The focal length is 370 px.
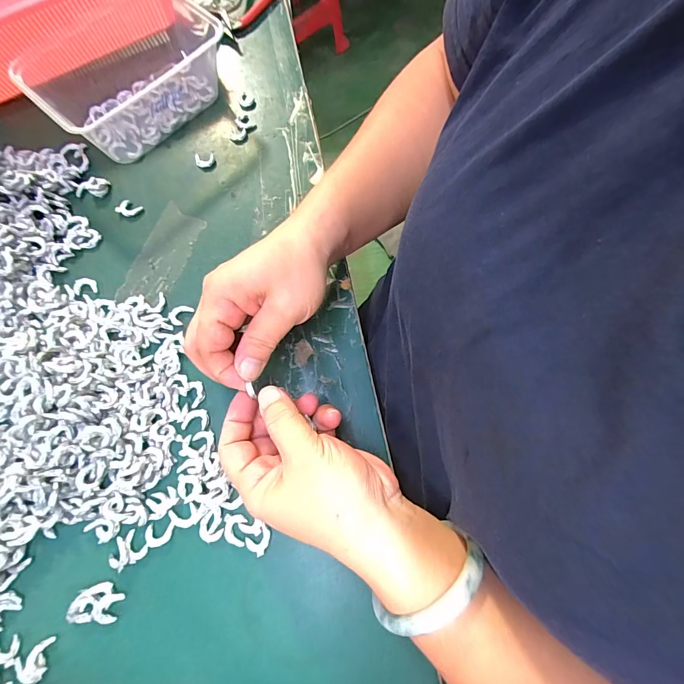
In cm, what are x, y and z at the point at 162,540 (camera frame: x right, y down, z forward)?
(-12.2, 13.4, 24.9)

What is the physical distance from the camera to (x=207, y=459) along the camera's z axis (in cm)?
26.0

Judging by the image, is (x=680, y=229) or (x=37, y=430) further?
(x=37, y=430)

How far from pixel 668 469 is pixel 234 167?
14.44 inches

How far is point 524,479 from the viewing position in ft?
0.463

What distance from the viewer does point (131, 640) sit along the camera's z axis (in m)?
0.235

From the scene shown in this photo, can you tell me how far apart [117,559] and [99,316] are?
0.585ft

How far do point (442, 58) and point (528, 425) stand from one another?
279 millimetres

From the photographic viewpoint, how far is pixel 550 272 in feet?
0.466

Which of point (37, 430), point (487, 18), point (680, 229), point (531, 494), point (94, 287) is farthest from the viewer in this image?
point (94, 287)

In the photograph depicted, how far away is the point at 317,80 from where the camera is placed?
52.53 inches

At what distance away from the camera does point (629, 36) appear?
4.74 inches

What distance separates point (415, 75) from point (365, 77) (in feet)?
4.732

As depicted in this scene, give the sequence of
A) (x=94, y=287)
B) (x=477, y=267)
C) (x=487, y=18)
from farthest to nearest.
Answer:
(x=94, y=287)
(x=487, y=18)
(x=477, y=267)

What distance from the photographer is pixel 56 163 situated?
342 millimetres

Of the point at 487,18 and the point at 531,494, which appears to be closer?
the point at 531,494

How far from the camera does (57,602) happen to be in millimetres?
242

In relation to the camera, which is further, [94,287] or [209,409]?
[94,287]

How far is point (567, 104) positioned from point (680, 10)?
3.3 cm

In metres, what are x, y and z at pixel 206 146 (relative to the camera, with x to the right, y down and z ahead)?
(-0.129, -0.186, 0.351)

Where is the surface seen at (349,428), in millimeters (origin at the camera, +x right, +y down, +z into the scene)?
(6, 63, 269)

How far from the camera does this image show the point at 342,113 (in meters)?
1.460

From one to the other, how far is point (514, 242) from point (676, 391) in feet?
0.243
